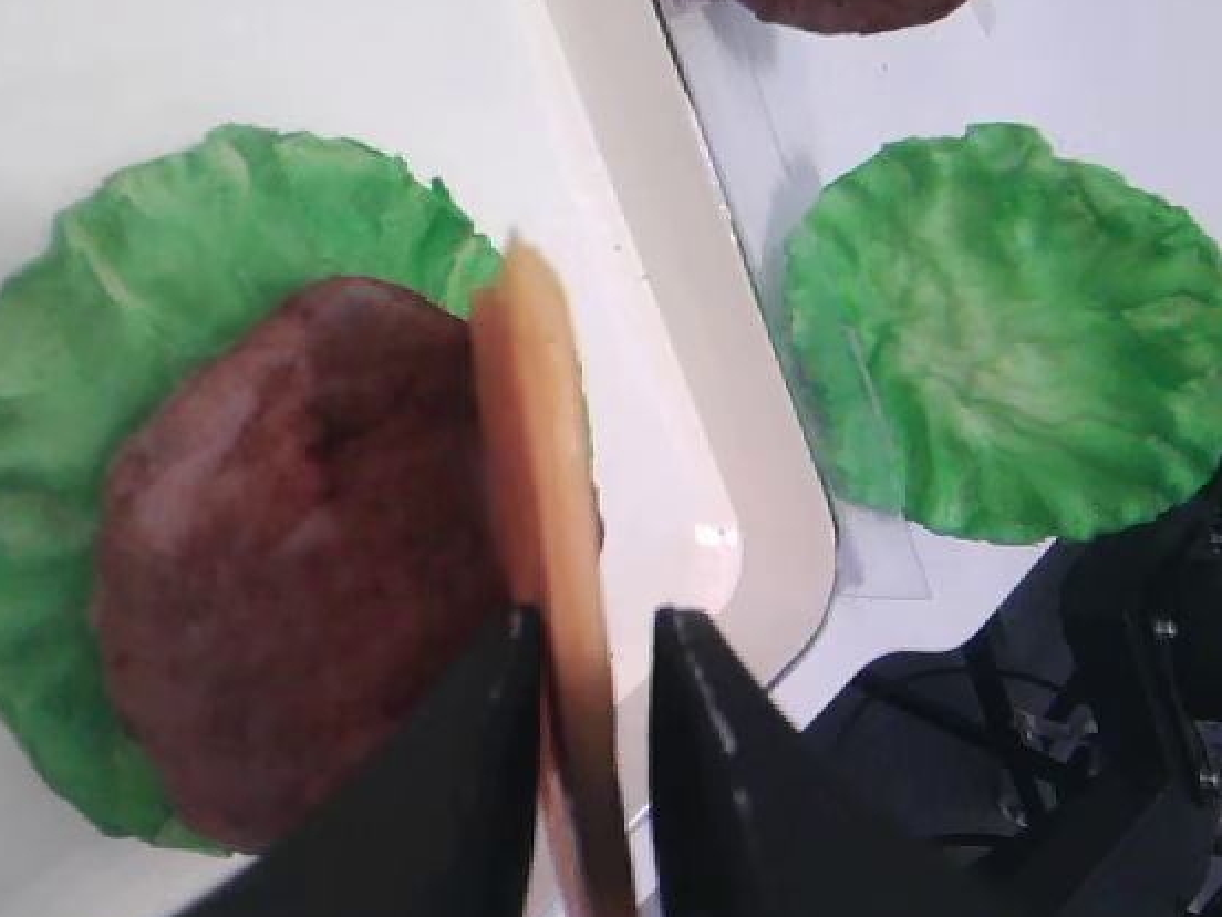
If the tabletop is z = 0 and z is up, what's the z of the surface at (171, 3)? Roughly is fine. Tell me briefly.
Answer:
Its height is 0 cm.
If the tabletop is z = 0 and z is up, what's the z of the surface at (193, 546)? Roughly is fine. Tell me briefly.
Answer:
It's 5 cm up.
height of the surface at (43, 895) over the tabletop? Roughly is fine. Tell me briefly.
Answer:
It's 0 cm up.
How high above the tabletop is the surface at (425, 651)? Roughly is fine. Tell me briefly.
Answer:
Its height is 4 cm.
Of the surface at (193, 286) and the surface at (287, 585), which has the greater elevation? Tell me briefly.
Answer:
It's the surface at (287, 585).
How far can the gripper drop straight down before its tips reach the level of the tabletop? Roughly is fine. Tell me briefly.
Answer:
I'd estimate 10 cm.
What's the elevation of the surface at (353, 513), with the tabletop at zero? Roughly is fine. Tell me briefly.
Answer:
Its height is 5 cm.
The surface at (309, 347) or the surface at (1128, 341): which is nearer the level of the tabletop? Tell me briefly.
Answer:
The surface at (309, 347) is lower.
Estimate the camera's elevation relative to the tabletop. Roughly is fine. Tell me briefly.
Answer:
The camera is at 20 cm.
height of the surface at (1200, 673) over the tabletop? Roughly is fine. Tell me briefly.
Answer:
It's 2 cm up.
